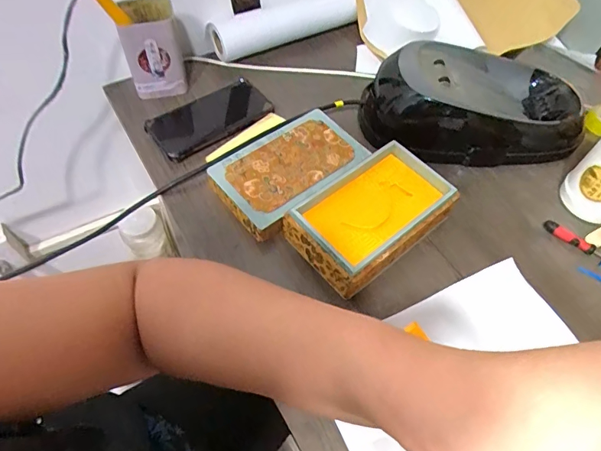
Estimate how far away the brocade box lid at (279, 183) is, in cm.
53.7
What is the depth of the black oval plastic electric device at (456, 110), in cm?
58.0
